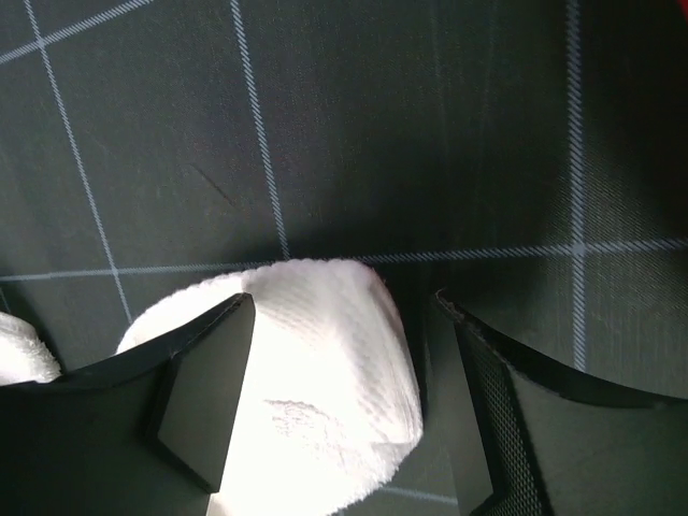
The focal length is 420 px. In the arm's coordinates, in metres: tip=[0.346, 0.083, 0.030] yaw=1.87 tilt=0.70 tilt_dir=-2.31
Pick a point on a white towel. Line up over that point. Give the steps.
White towel: pixel (27, 360)
Where the gripper would land: (337, 308)
Gap right in the picture ≈ -0.208 m
Gap up in the picture ≈ -0.073 m
Picture right, in the arm's axes = (cos(yaw), sin(yaw)) = (cos(1.87), sin(1.87)) = (-0.295, 0.956)
Picture up, in the arm's axes = (-sin(yaw), cos(yaw)) = (-0.956, -0.295)
Move = gap right × picture right + gap up × picture up = -0.208 × (-0.295, 0.956) + (-0.073) × (-0.956, -0.295) = (0.131, -0.177) m
Target = tip + move = (0.346, 0.083) + (0.131, -0.177) = (0.477, -0.094) m
Length of the move = √(0.131² + (-0.177)²) = 0.220 m
Lined up before the move (within 0.02 m)? 0.220 ≥ 0.02, so no
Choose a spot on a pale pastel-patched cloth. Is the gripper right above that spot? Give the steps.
Pale pastel-patched cloth: pixel (328, 424)
Where the gripper would land: (337, 308)
Gap right in the picture ≈ -0.003 m
Gap up in the picture ≈ -0.047 m
Picture right, in the arm's axes = (cos(yaw), sin(yaw)) = (cos(1.87), sin(1.87)) = (-0.295, 0.956)
Picture up, in the arm's axes = (-sin(yaw), cos(yaw)) = (-0.956, -0.295)
Move = gap right × picture right + gap up × picture up = -0.003 × (-0.295, 0.956) + (-0.047) × (-0.956, -0.295) = (0.046, 0.011) m
Target = tip + move = (0.346, 0.083) + (0.046, 0.011) = (0.392, 0.094) m
Length of the move = √(0.046² + 0.011²) = 0.047 m
Lined up (within 0.02 m)? 0.047 ≥ 0.02, so no
